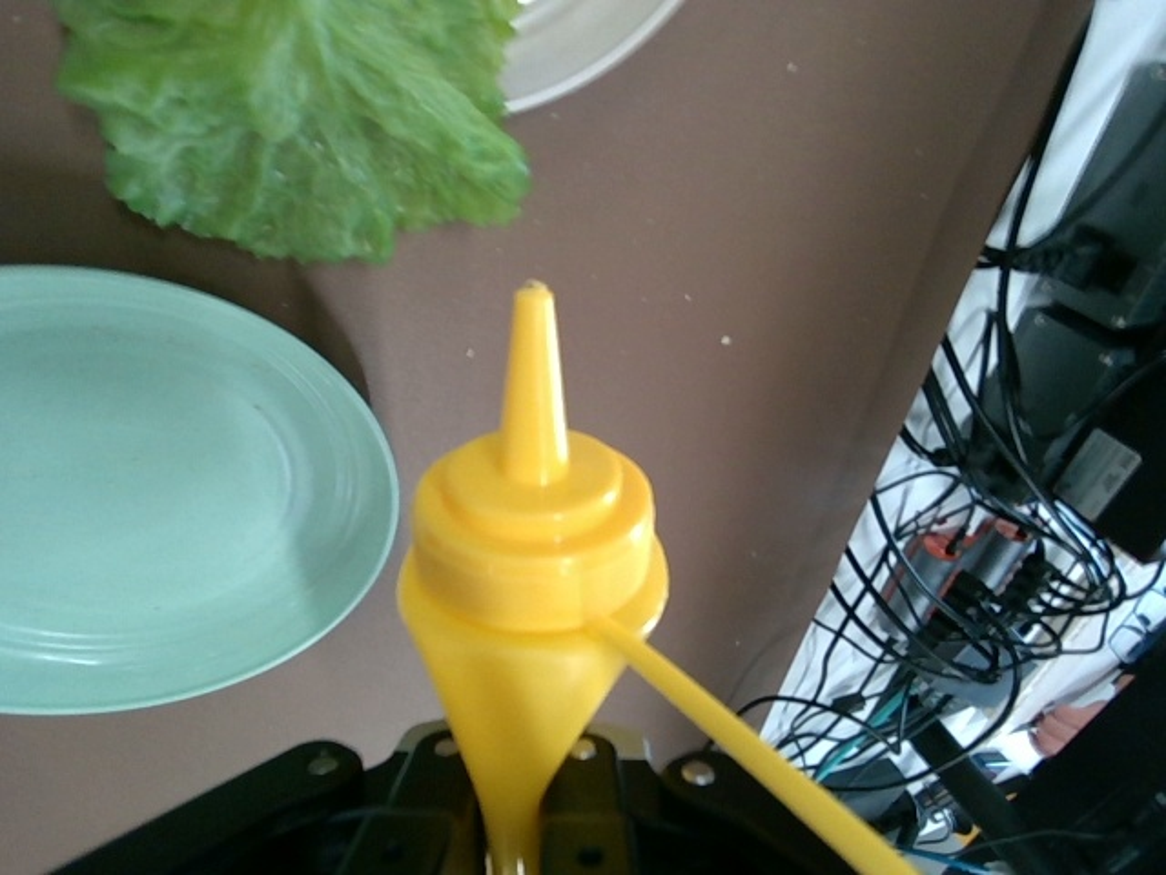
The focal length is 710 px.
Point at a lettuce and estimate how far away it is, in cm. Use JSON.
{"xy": [294, 121], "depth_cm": 18.6}
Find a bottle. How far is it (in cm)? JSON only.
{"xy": [527, 547], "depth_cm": 10.3}
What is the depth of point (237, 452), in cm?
26.9
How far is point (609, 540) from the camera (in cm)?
10.7
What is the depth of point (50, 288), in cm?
20.0
